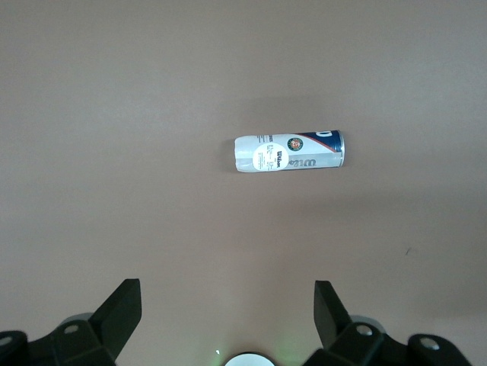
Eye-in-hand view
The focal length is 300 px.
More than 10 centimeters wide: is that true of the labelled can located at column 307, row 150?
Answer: No.
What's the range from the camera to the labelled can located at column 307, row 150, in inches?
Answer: Around 22.2 inches.
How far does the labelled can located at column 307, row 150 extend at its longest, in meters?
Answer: Around 0.210 meters.
